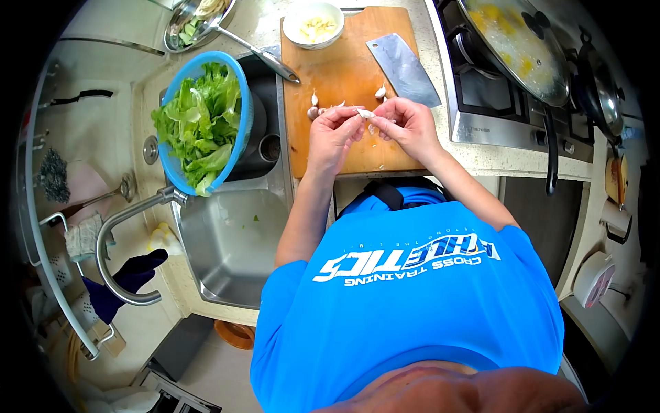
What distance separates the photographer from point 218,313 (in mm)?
593

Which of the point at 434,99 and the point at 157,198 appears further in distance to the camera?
the point at 157,198

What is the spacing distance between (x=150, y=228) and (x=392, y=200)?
68.5cm

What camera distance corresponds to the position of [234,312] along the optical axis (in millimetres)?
585

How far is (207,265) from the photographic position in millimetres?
607

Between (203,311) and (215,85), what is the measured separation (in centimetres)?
70.5

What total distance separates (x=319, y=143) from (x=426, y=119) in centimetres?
15.4

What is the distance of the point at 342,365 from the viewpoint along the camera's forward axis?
15.1 centimetres

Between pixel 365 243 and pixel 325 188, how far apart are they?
118mm

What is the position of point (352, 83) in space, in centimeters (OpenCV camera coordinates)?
(3.7, -24.3, 34.1)

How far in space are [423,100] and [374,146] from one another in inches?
5.37

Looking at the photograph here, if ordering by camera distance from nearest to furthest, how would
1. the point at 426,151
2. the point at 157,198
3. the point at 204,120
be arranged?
the point at 426,151
the point at 204,120
the point at 157,198

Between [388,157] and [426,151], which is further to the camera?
[388,157]

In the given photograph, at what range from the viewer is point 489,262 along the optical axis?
0.178m

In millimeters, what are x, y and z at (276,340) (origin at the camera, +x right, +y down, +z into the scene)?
(-61, 139, 195)

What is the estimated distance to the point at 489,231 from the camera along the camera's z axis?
0.229m

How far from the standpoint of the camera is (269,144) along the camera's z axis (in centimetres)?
55.1

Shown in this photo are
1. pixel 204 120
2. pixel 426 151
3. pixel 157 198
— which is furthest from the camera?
pixel 157 198

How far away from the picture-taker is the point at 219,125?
35.0 cm

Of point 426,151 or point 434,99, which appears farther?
point 434,99

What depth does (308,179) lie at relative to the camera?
313 mm

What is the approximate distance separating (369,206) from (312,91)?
0.244 metres

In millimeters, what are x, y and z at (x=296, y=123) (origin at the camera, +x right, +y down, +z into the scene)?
(-71, -173, 377)
